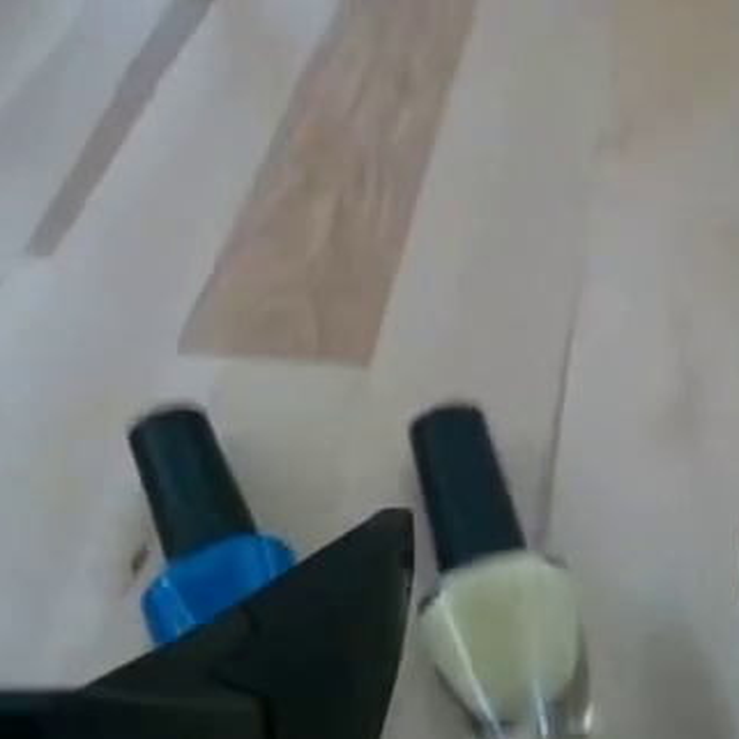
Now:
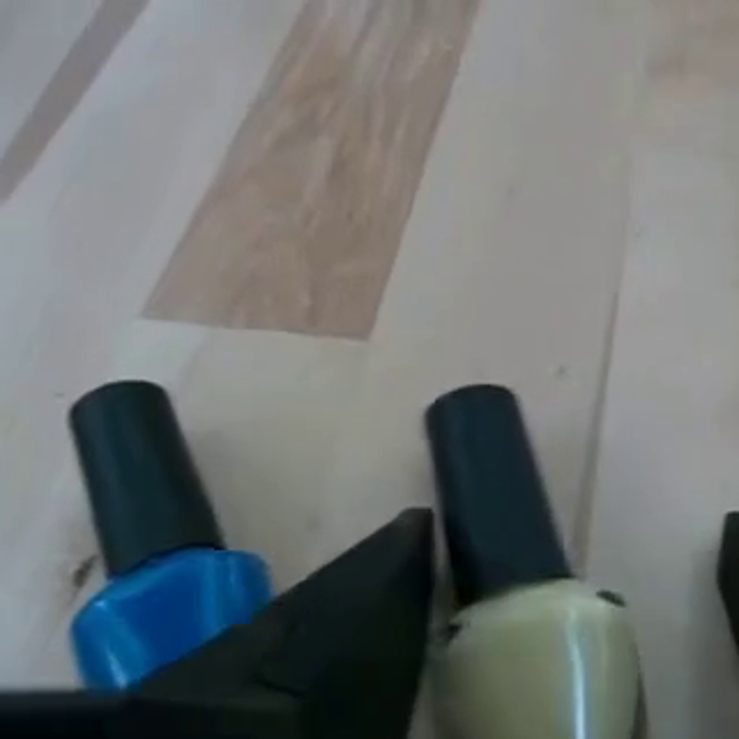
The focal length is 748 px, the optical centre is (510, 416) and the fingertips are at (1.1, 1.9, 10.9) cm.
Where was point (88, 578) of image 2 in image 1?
[145, 564]
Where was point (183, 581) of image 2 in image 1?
[229, 560]
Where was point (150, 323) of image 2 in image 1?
[185, 357]
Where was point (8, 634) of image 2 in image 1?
[74, 614]
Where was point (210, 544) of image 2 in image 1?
[248, 531]
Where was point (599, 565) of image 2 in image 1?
[557, 539]
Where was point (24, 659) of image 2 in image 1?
[91, 632]
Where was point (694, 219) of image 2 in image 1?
[636, 266]
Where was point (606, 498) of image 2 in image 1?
[563, 490]
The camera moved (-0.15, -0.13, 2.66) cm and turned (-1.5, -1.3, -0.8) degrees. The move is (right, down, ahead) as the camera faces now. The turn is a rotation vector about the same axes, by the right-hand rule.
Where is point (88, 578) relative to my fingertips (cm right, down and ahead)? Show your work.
Match in image 1: (145, 564)
Lens distortion: small
Corrected for the turn = (145, 564) rotated by (1.5, 1.3, 0.8) degrees = (166, 537)
Disparity in x = 166 - 88 = 78 px
Pixels from centre = 166 - 510 = -344 px
Depth = (focal length * move right - pixels from centre * move ahead) / disparity = (748 * (-0.15) - (-344) * 2.66) / 78 = (-112.2 - (-915.04)) / 78 = 802.84 / 78 = 10.3 cm
Right of the camera = (x - centre x) * depth / focal length = (88 - 510) * 10.3 / 748 = -5.8 cm
Down from the camera = (y - centre y) * depth / focal length = (578 - 416) * 10.3 / 748 = 2.2 cm
Offset = (right, down, depth) - fingertips = (-5.8, 2.2, 10.3) - (1.1, 1.9, 10.9) = (-6.9, 0.3, -0.6) cm
Would closing now pinch that exact spot? no
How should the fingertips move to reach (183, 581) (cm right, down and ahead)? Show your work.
Match in image 1: (229, 560)
Lens distortion: small
Corrected for the turn = (229, 560) rotated by (1.5, 1.3, 0.8) degrees = (248, 535)
Disparity in x = 248 - 183 = 65 px
Pixels from centre = 248 - 510 = -262 px
Depth = (focal length * move right - pixels from centre * move ahead) / disparity = (748 * (-0.15) - (-262) * 2.66) / 65 = (-112.2 - (-696.92)) / 65 = 584.72 / 65 = 9.0 cm
Right of the camera = (x - centre x) * depth / focal length = (183 - 510) * 9.0 / 748 = -3.9 cm
Down from the camera = (y - centre y) * depth / focal length = (581 - 416) * 9.0 / 748 = 2.0 cm
Offset = (right, down, depth) - fingertips = (-3.9, 2.0, 9.0) - (1.1, 1.9, 10.9) = (-5.0, 0.1, -1.9) cm
Would closing now pinch that exact spot? no
